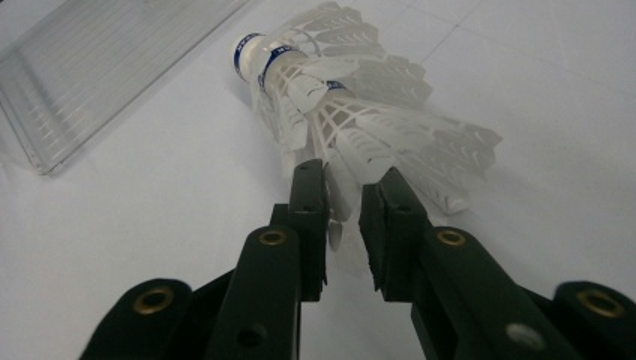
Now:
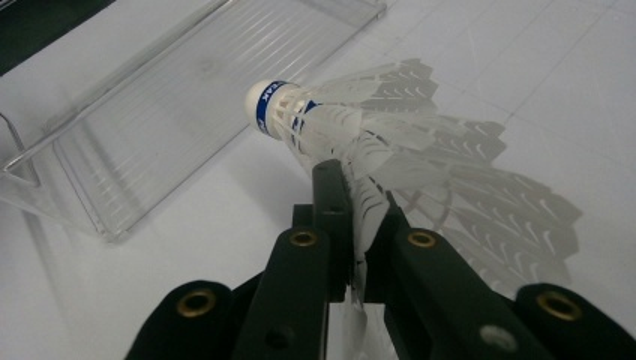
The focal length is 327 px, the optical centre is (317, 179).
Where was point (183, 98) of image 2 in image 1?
[125, 31]
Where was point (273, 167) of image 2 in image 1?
[209, 93]
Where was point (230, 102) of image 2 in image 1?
[171, 32]
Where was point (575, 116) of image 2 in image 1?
[521, 23]
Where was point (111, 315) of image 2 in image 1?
[42, 243]
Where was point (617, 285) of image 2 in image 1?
[540, 188]
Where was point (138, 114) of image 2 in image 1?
[79, 50]
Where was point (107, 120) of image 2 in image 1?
[48, 58]
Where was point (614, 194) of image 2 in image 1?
[550, 99]
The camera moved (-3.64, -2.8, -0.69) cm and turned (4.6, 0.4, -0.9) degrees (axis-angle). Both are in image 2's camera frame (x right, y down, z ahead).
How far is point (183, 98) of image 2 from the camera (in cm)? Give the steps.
In image 1: (125, 31)
Lens distortion: small
Corrected for the turn = (125, 31) rotated by (-4.6, -0.4, 0.9) degrees = (130, 58)
Parallax in x = 130 − 183 = -53 px
Pixels from centre = 130 − 317 = -187 px
Depth = (focal length × move right − pixels from centre × move ahead) / parallax = (327 × (-3.64) − (-187) × (-0.69)) / (-53) = (-1190.28 − 129.03) / (-53) = -1319.31 / (-53) = 24.9 cm
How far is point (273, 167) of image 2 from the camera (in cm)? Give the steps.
In image 1: (209, 93)
Lens distortion: small
Corrected for the turn = (209, 93) rotated by (-4.6, -0.4, 0.9) degrees = (210, 119)
Parallax in x = 210 − 273 = -63 px
Pixels from centre = 210 − 317 = -107 px
Depth = (focal length × move right − pixels from centre × move ahead) / parallax = (327 × (-3.64) − (-107) × (-0.69)) / (-63) = (-1190.28 − 73.83) / (-63) = -1264.11 / (-63) = 20.1 cm
